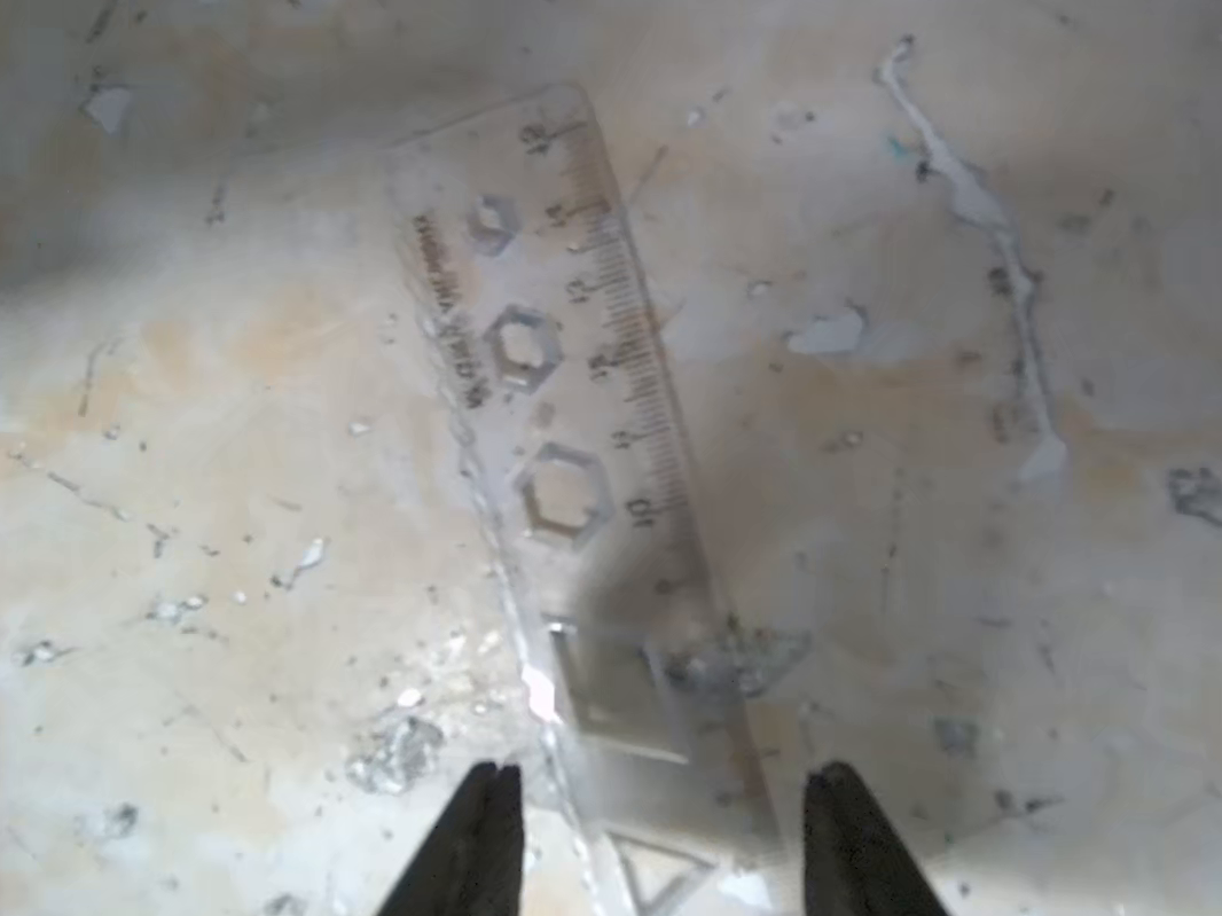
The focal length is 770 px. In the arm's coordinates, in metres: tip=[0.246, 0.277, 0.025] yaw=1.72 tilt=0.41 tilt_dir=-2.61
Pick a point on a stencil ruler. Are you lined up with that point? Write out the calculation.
Stencil ruler: pixel (518, 253)
Where the gripper would land: (670, 725)
Offset right in the picture ≈ -0.022 m
Offset up in the picture ≈ 0.065 m
Picture right, in the arm's axes = (cos(yaw), sin(yaw)) = (cos(1.72), sin(1.72)) = (-0.149, 0.989)
Picture up, in the arm's axes = (-sin(yaw), cos(yaw)) = (-0.989, -0.149)
Move = offset right * picture right + offset up * picture up = -0.022 * (-0.149, 0.989) + 0.065 * (-0.989, -0.149) = (-0.061, -0.031) m
New position = tip + move = (0.246, 0.277) + (-0.061, -0.031) = (0.185, 0.246) m
Distance to move = sqrt((-0.061)^2 + (-0.031)^2) = 0.068 m
Lined up (within 0.02 m)? 0.068 >= 0.02, so no
